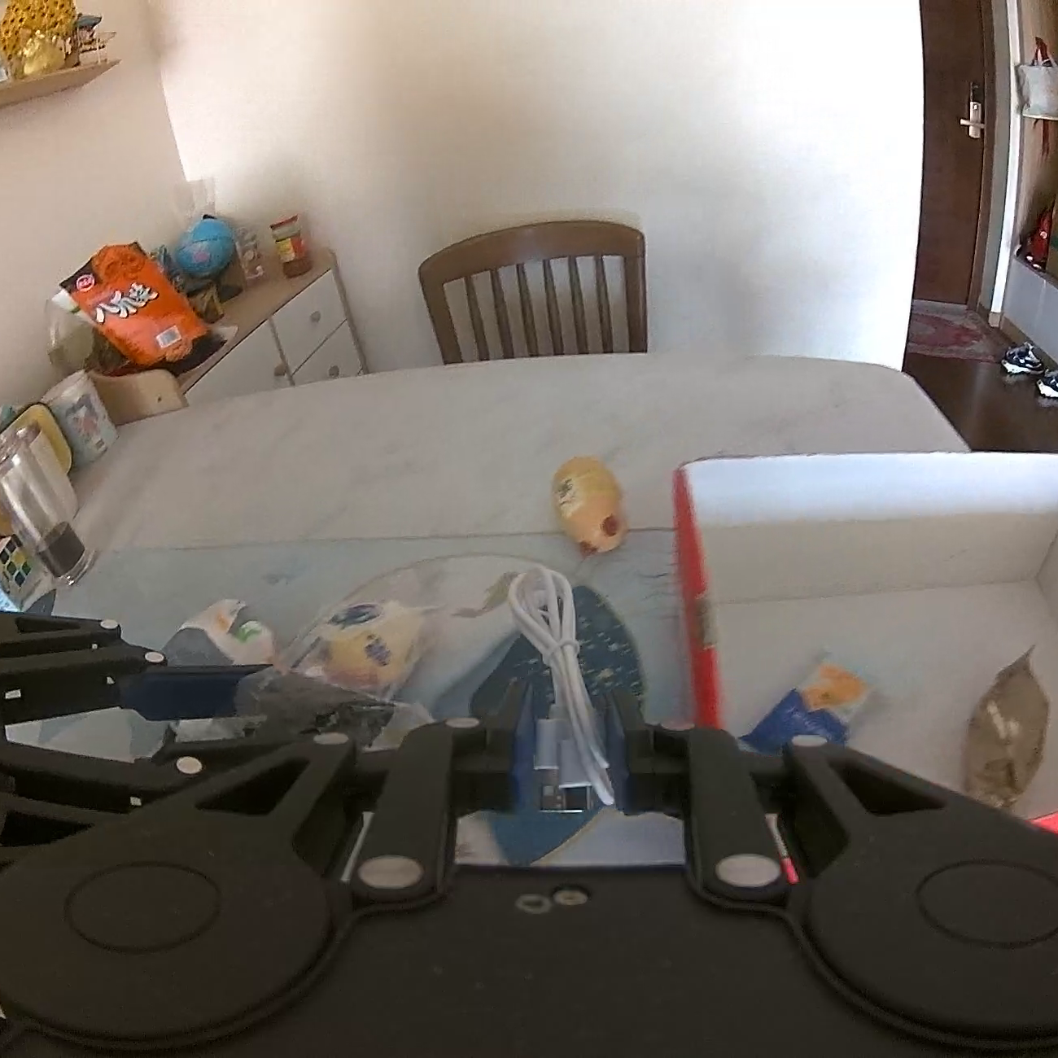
Operator: Suppose a radar at the camera lens pinged once. Would the echo off the yellow snack arrive after the echo off the brown packet at (1005,729)?
Robot: Yes
Operator: To move the view from the yellow snack over to the blue-orange packet at (810,705), should the camera pan right or left?
Robot: Right
Operator: Measuring in pixels up from the bottom edge of the photo, is the brown packet at (1005,729) at a lesser height than the yellow toy?
Robot: Yes
Operator: To shove the yellow snack toward the middle of the image, which side of it do you press on, right or left?
Robot: Left
Operator: Dragging both straight at the camera, does the yellow toy reach it before the brown packet at (1005,729)?
Robot: No
Operator: With 12 o'clock as straight ahead, which is closer to the direction of the blue-orange packet at (810,705) for a viewer in front of the camera looking back at it: 9 o'clock or 3 o'clock?
Robot: 9 o'clock
